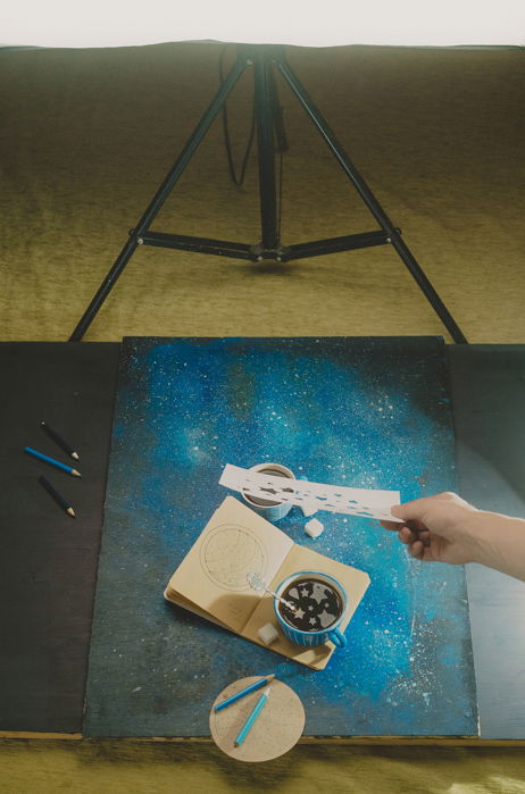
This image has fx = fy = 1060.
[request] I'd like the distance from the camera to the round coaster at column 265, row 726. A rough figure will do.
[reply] 121 centimetres
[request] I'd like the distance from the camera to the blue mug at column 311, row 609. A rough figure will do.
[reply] 125 centimetres
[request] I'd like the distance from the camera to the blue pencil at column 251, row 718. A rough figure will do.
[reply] 120 centimetres
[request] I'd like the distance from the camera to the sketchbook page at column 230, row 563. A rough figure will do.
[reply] 130 centimetres
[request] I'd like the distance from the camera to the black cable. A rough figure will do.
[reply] 245 centimetres
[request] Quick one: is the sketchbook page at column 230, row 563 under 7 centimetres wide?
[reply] nope
